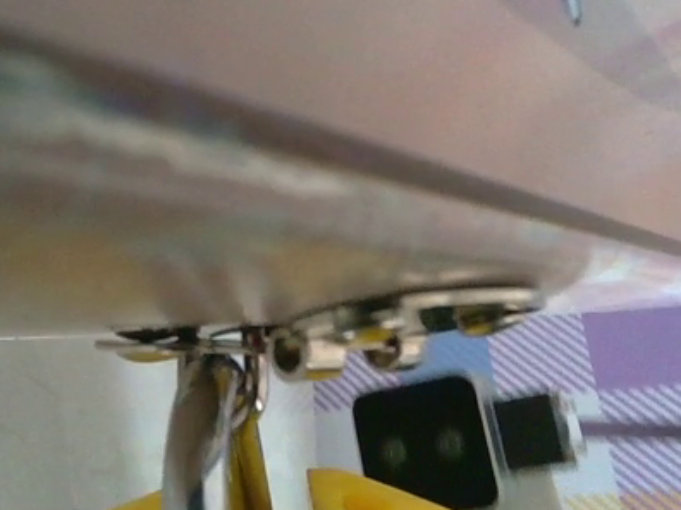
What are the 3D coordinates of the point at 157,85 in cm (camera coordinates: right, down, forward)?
(-1.0, -1.0, 3.7)

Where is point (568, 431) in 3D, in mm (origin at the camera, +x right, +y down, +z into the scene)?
(67, 52, 208)

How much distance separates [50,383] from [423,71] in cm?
18.7

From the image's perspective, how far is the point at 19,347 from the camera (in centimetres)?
19.1

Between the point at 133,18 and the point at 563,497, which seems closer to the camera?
the point at 133,18

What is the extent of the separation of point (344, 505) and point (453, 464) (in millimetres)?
134

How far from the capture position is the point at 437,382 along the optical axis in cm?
21.1

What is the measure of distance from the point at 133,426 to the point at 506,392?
46.9 cm

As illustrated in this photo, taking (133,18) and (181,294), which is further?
(181,294)

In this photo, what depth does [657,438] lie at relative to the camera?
24.56 inches

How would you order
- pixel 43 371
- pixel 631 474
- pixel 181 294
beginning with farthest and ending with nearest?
pixel 631 474 > pixel 43 371 > pixel 181 294

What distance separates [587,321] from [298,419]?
301 millimetres

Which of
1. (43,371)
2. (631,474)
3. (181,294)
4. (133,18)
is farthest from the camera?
(631,474)

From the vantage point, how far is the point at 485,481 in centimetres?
19.9

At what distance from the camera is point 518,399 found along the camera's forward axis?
20.9 cm

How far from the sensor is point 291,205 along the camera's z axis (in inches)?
1.81

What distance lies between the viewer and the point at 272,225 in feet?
0.154

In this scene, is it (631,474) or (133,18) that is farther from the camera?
(631,474)

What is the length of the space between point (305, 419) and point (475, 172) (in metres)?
0.533

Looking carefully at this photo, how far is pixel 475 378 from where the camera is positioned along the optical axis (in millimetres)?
209

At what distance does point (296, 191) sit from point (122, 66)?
0.048ft

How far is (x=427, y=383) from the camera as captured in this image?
212mm

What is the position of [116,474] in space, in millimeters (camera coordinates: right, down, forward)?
(-82, 81, 239)
